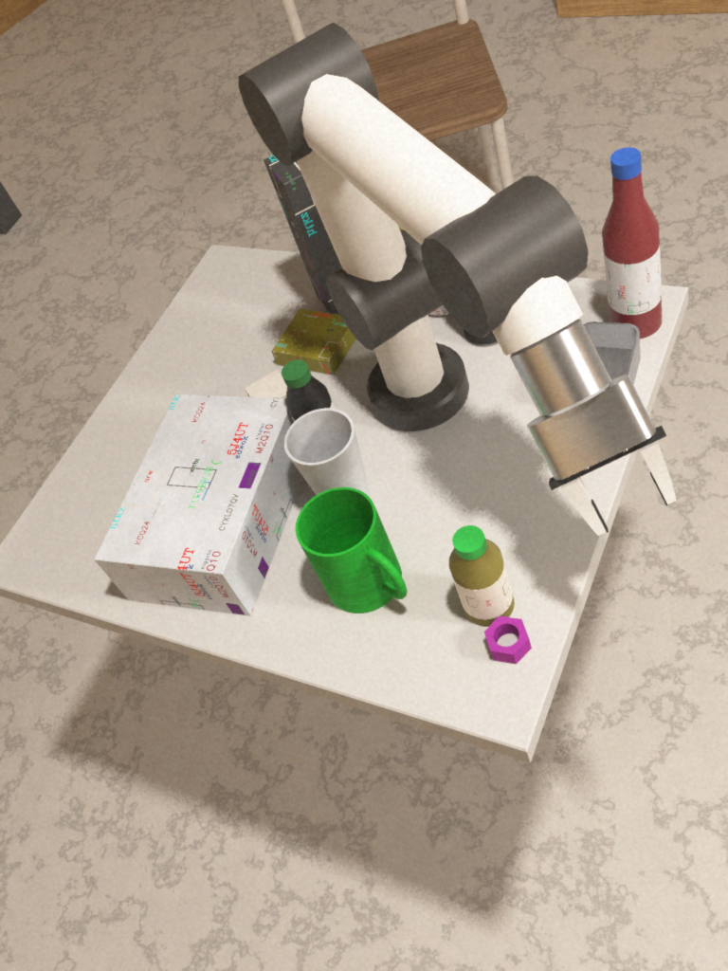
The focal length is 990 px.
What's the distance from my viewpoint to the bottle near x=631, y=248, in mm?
1055

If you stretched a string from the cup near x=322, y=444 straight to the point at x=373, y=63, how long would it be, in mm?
1548

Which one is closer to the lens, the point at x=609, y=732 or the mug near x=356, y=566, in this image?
mug near x=356, y=566

